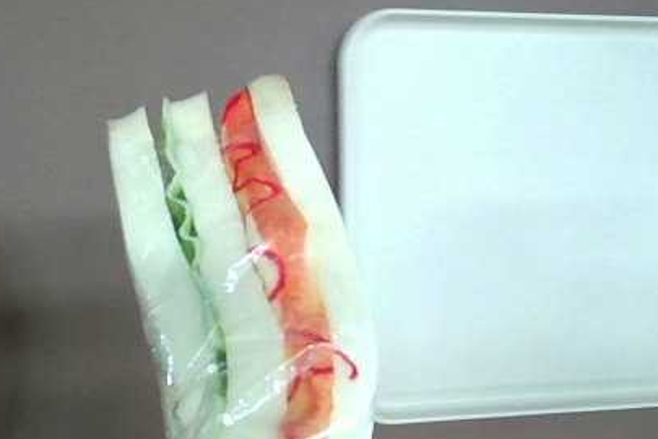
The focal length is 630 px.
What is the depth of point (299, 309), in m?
0.133
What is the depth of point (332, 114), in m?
0.401
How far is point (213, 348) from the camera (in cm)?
12.8
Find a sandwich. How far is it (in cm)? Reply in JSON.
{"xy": [244, 355], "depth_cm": 12.7}
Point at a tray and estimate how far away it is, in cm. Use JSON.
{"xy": [592, 207], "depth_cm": 43.0}
